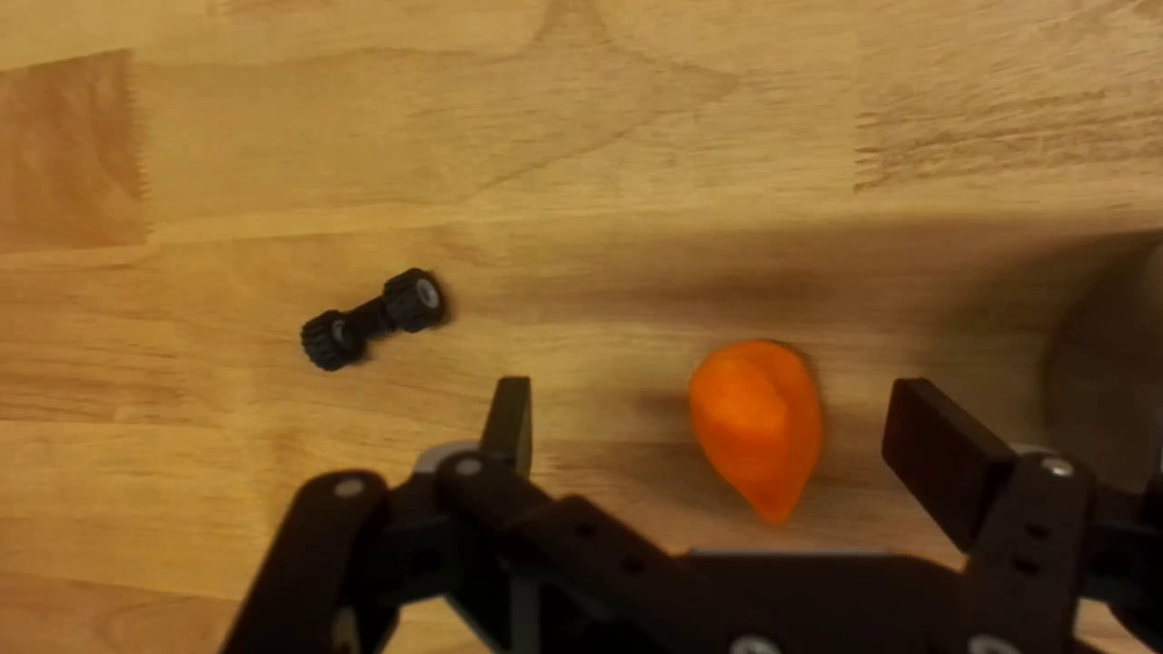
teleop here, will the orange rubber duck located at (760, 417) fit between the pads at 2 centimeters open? nope
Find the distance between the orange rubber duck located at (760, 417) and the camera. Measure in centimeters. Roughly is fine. 18 centimeters
